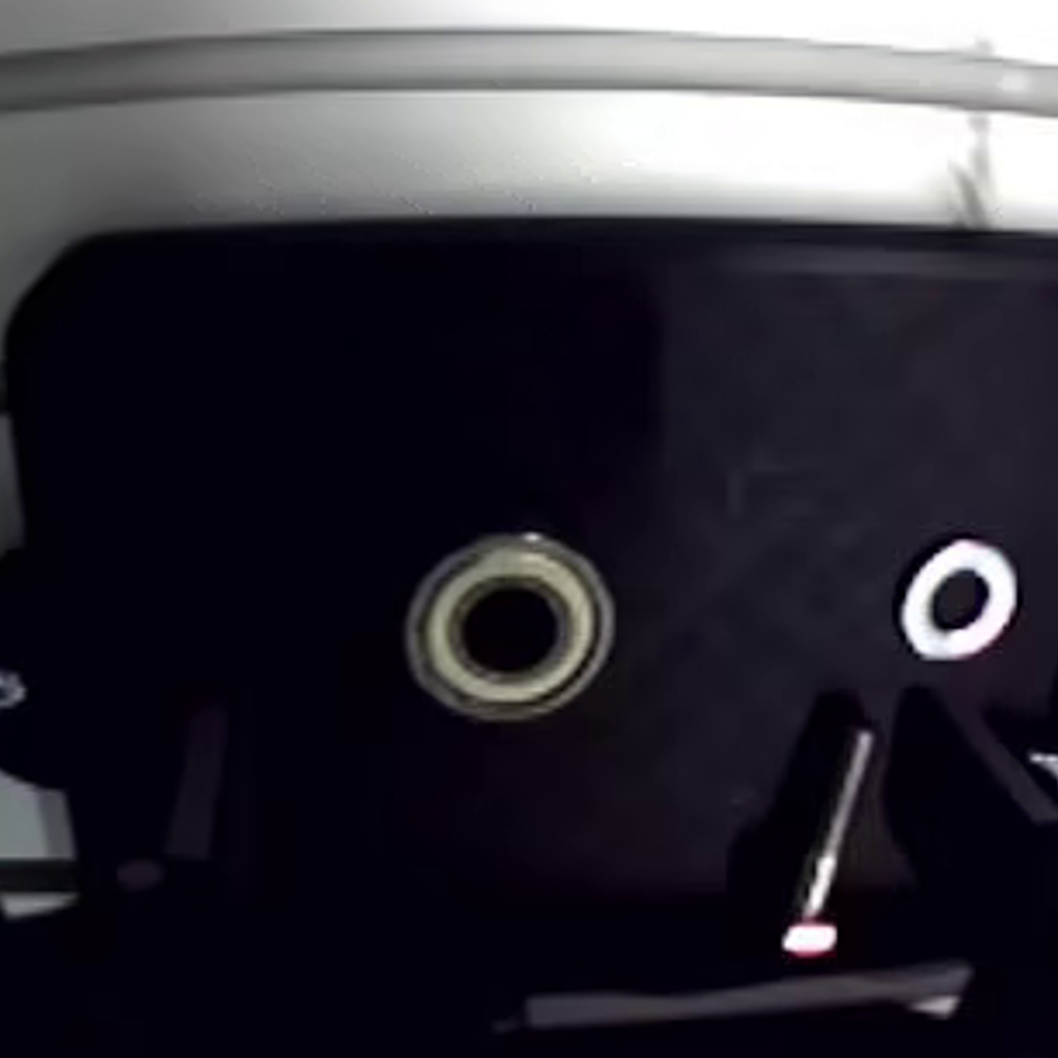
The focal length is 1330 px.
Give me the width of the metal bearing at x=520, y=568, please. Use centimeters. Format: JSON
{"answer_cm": 3.4}
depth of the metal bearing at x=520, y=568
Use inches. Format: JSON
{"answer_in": 8.3}
